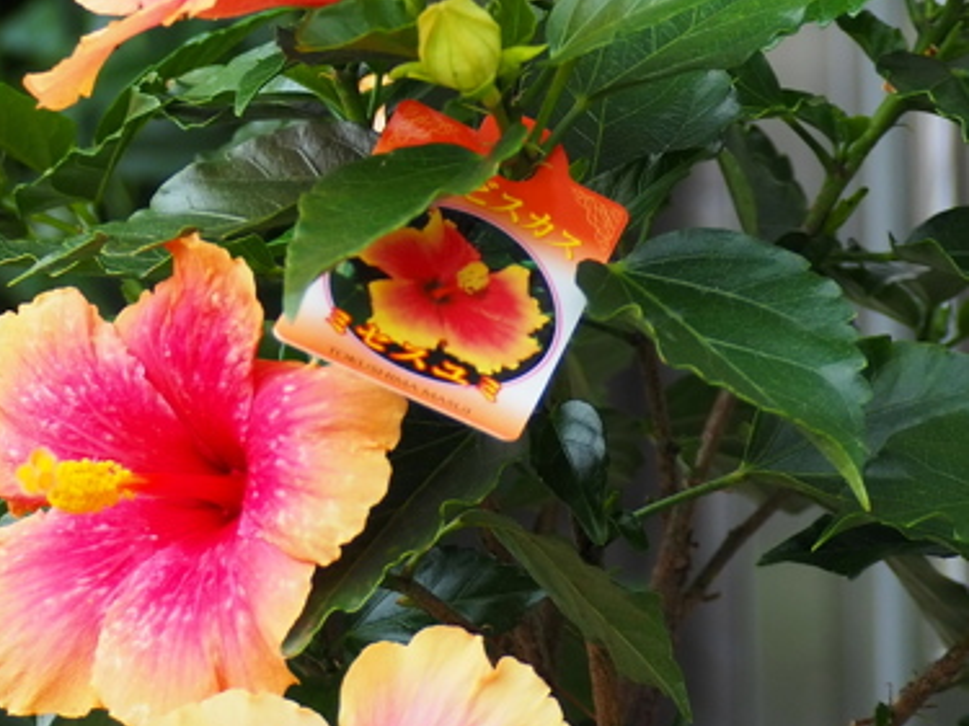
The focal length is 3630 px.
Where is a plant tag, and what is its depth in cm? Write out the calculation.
Pixel: (463, 285)
Edge pixels: (368, 375), (572, 176)
Apparent size = sqrt((572 - 368)^2 + (375 - 176)^2) = 285 px
Real size ≈ 6.5 cm
Distance from the camera = focal length * real size / apparent size = 3630 * 6.5 / 285 = 82.8 cm
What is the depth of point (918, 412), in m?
0.869
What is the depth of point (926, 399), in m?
0.871
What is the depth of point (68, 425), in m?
0.834
